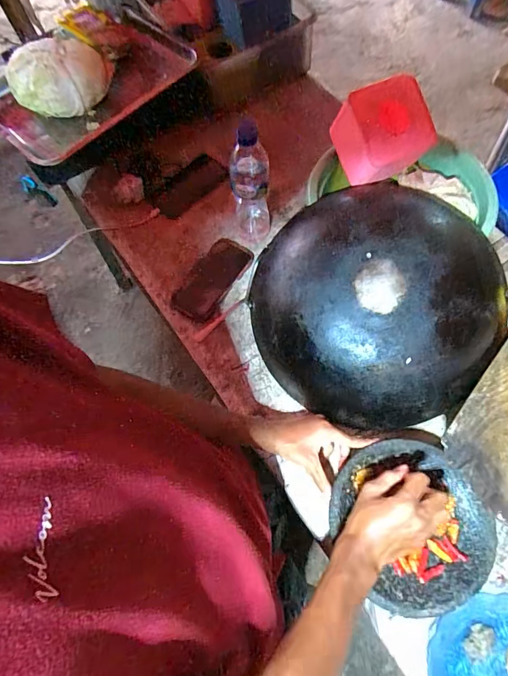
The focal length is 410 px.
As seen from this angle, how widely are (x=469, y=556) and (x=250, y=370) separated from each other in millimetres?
406

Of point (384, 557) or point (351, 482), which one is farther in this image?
point (351, 482)

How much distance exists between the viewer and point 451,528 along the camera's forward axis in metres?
0.539

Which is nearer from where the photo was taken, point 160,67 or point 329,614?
point 329,614

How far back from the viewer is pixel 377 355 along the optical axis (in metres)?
0.542

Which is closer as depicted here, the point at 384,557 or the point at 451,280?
the point at 384,557

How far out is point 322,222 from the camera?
0.610m

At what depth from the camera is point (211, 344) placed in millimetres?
710

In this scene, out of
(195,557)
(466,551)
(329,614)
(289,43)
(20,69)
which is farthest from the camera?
(289,43)

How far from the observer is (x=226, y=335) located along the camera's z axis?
71.2 centimetres

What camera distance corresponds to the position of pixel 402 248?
1.794 ft

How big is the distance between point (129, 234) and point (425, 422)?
2.077 feet

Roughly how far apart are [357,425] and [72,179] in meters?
0.757

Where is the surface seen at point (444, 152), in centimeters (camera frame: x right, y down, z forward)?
(34.9, -33.9, 73.7)

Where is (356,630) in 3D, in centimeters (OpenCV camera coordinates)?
(30.8, 87.1, 119.4)

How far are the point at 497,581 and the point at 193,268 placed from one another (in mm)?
688

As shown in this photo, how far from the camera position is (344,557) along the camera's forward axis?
1.472ft

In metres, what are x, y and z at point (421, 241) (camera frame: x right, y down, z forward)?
(0.230, -0.131, 0.550)

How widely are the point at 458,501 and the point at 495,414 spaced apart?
13.2 cm

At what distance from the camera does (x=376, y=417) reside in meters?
0.599

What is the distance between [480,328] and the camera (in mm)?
542

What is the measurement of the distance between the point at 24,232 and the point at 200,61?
5.431 feet

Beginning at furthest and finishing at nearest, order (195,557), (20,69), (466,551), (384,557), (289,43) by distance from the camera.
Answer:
1. (289,43)
2. (20,69)
3. (466,551)
4. (384,557)
5. (195,557)
